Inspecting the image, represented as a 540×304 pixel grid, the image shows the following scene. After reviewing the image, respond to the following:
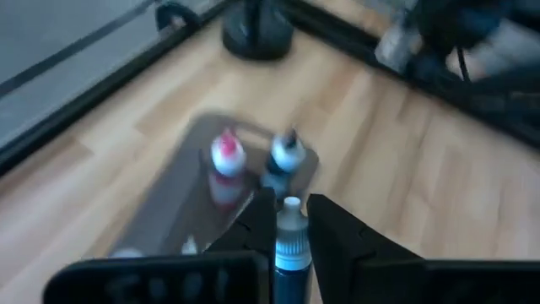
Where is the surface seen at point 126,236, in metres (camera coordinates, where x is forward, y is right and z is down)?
(0.284, -0.152, 0.086)

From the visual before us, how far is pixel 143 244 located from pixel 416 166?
40.0cm

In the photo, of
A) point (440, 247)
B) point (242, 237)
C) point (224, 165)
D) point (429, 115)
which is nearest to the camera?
point (242, 237)

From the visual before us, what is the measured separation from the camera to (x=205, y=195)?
32.9cm

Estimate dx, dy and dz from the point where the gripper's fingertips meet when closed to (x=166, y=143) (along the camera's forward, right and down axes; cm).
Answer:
(25.0, -14.9, -3.4)

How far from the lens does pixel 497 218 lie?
1.338ft

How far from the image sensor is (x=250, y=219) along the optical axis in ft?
0.252

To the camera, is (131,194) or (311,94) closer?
(131,194)

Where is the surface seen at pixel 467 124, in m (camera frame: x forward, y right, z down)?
(0.509, 0.366, -0.056)

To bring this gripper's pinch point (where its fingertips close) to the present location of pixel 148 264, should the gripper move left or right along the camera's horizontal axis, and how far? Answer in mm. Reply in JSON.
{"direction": "left", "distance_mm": 26}

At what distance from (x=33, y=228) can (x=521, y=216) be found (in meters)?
0.641

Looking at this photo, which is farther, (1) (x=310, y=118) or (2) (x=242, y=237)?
(1) (x=310, y=118)

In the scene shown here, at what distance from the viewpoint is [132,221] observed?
0.962 ft

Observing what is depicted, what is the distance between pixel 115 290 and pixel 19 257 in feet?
1.036

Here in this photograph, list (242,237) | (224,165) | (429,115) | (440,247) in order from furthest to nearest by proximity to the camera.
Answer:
(429,115) > (440,247) > (224,165) > (242,237)

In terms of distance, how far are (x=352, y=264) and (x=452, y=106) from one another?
0.585 meters

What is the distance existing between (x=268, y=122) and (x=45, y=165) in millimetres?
281

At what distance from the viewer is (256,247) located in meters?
0.063

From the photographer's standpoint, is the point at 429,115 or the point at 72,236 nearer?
the point at 72,236

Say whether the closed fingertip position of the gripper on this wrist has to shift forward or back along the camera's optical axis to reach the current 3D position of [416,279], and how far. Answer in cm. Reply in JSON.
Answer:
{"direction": "back", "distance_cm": 7.2}

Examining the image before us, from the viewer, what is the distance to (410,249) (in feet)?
1.161

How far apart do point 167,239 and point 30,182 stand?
0.525 feet

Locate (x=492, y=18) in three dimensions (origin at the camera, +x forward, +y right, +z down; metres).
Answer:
(0.347, 0.282, -0.174)

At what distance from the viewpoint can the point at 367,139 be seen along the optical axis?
443 millimetres

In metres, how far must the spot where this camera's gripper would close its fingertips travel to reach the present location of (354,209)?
0.284

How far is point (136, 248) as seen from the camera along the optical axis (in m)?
0.280

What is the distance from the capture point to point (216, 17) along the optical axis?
1.719 ft
